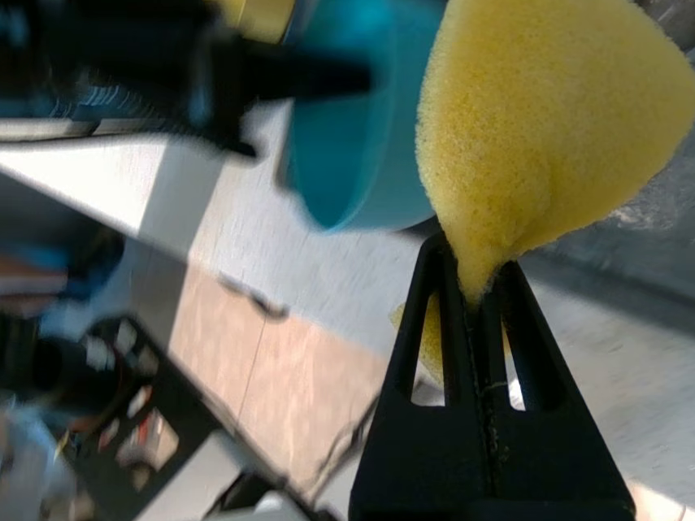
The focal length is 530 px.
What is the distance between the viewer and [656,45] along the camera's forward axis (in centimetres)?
10.2

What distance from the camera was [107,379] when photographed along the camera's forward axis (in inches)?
24.01

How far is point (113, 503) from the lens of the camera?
58.3 cm

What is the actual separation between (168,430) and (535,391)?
57.1cm

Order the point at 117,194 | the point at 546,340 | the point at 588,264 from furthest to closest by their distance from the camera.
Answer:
the point at 117,194 → the point at 588,264 → the point at 546,340

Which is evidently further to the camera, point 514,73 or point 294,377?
point 294,377

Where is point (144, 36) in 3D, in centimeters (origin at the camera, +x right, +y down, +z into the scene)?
(-9.0, -10.1, 25.2)

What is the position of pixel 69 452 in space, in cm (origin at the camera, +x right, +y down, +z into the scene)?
(-31.0, 21.7, 63.0)

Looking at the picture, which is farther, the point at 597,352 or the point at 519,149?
the point at 597,352

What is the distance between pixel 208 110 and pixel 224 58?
0.083 feet

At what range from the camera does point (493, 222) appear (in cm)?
9.9

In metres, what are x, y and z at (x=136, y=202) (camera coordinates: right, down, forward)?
(-0.234, -0.065, 0.630)

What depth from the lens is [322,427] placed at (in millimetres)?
1590

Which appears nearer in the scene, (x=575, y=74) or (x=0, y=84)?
(x=575, y=74)

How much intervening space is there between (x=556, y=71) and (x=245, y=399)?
1.788 metres

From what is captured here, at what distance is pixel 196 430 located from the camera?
1.884 ft

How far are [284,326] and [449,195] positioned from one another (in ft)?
5.303

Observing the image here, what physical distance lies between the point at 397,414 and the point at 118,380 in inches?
23.98

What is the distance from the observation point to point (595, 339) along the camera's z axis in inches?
13.32

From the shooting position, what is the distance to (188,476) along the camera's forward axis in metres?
0.554

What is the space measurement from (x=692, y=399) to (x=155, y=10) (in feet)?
1.204

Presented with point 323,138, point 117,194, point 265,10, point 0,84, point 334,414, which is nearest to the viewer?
point 0,84

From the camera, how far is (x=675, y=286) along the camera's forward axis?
1.617 feet
